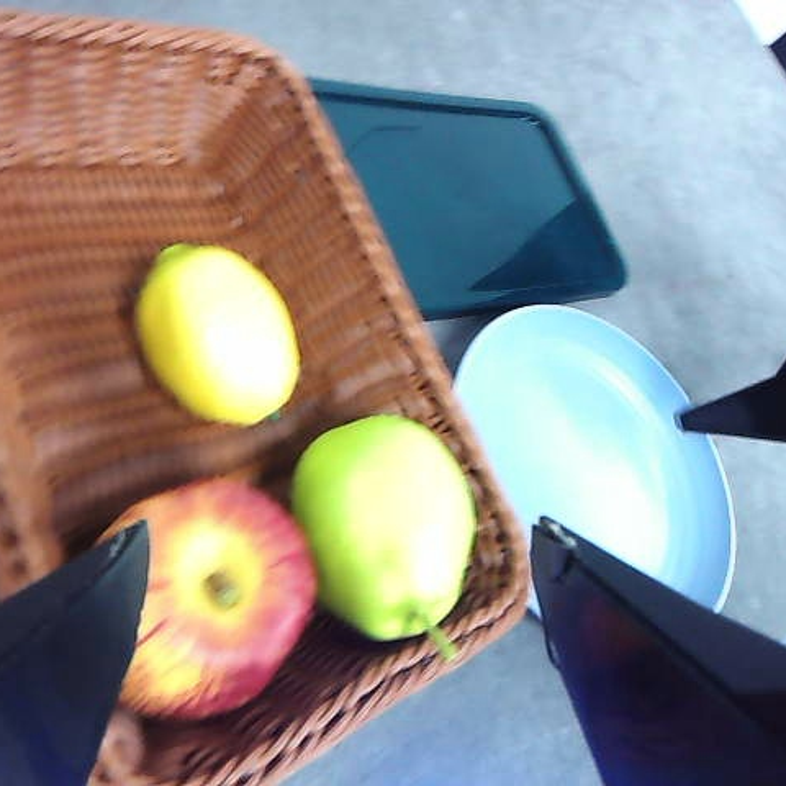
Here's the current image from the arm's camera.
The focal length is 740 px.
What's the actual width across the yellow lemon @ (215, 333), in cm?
7.5 cm
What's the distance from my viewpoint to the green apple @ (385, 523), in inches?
10.3 in
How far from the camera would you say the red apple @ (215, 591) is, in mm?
228 mm
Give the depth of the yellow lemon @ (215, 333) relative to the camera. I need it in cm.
28.2 cm
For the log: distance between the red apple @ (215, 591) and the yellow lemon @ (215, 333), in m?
0.100 m
